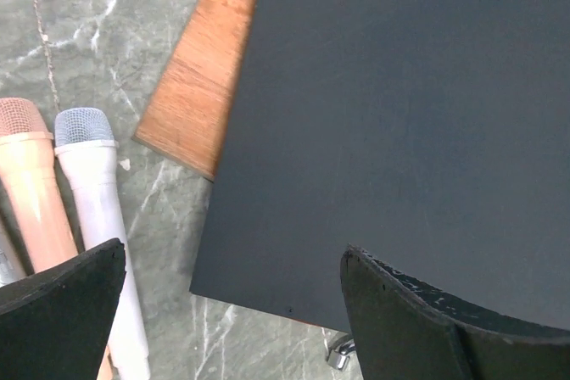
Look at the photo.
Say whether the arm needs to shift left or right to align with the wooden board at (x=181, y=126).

Hmm, left.

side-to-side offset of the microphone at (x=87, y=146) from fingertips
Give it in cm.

11.7cm left, roughly.

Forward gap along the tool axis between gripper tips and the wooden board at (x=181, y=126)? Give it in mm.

203mm forward.

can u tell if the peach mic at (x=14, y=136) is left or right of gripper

Left, as far as I can tell.

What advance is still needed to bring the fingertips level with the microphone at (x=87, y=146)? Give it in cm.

13.0cm ahead.

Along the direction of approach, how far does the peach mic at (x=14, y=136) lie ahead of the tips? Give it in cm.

Approx. 11.7cm.

